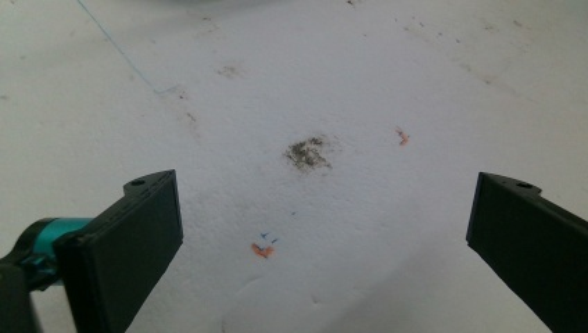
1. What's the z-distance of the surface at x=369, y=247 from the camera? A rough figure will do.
13 centimeters
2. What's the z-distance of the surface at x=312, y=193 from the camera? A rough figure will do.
14 centimeters
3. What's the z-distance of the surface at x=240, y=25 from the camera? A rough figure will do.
21 centimeters
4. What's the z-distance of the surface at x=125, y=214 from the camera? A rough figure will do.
6 centimeters
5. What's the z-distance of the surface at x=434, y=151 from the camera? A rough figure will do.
17 centimeters
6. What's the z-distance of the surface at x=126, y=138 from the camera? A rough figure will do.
15 centimeters
